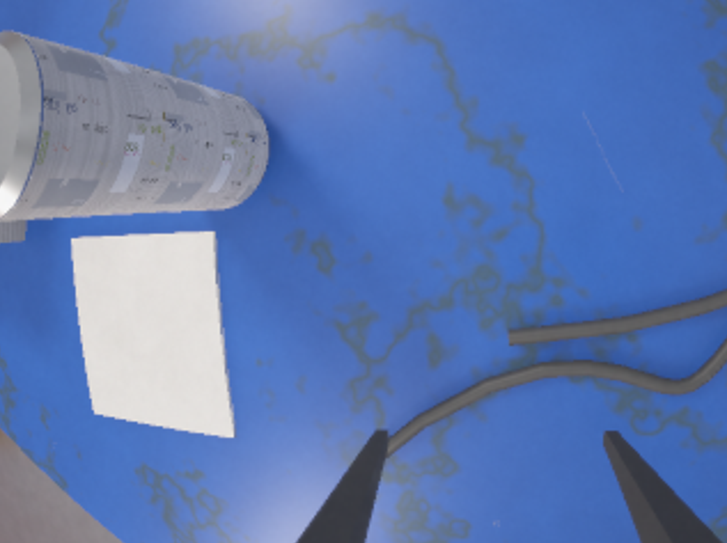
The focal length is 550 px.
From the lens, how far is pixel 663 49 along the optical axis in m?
0.183

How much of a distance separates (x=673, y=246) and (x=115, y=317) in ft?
0.899

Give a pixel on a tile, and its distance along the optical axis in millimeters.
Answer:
(154, 331), 273 millimeters

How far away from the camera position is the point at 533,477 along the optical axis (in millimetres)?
222

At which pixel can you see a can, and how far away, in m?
[92,136], 0.138 m

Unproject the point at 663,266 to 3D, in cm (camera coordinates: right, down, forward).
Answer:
(11.8, -0.1, 19.4)

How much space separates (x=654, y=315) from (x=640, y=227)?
3.5 cm

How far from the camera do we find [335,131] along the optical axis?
0.231 meters

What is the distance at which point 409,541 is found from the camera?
24.5 centimetres

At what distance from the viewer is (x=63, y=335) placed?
302 millimetres

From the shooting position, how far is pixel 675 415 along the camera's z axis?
199 millimetres

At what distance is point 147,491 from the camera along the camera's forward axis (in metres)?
0.296

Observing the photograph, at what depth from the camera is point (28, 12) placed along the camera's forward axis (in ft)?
0.951

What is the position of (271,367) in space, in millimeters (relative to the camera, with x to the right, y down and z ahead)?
(-44, 45, 255)
